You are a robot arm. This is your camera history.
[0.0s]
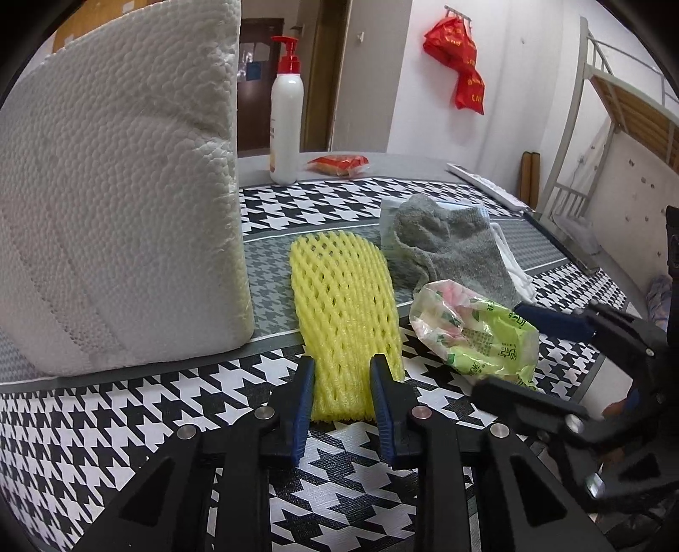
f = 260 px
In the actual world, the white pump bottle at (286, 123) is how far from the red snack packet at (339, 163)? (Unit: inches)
About 4.2 inches.

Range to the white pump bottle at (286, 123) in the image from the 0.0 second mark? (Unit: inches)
Close to 9.9 inches.

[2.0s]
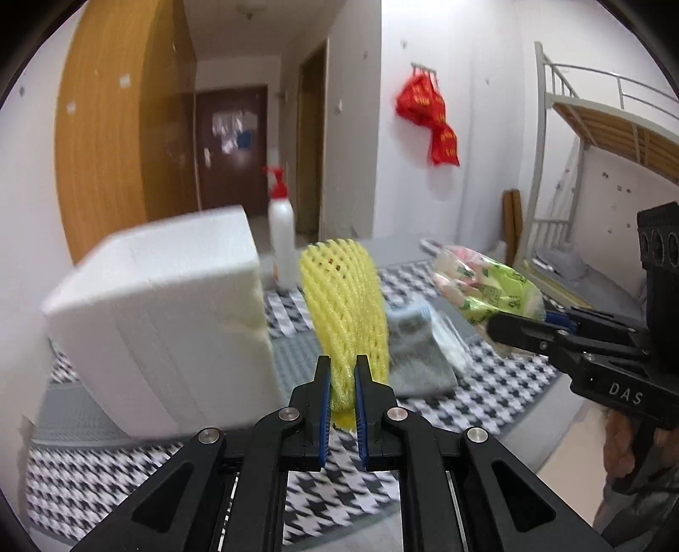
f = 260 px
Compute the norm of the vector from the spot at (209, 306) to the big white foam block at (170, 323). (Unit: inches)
Somewhere around 1.2 inches.

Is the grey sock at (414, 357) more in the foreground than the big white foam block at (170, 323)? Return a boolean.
false

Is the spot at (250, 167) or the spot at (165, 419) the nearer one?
The spot at (165, 419), by the look of it.

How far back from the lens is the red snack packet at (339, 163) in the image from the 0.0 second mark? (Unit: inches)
13.3 inches, roughly.

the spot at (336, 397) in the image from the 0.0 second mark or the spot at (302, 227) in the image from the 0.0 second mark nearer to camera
The nearer one is the spot at (336, 397) in the image from the 0.0 second mark.

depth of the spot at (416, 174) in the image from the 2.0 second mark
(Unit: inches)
Estimated at 57.2 inches.

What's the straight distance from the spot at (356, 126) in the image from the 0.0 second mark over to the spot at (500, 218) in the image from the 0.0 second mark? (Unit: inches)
Estimated: 60.1 inches.

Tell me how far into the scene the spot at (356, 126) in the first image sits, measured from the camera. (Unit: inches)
58.0 inches or so.

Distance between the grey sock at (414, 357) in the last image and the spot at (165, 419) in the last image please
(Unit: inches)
My estimate is 10.2 inches.

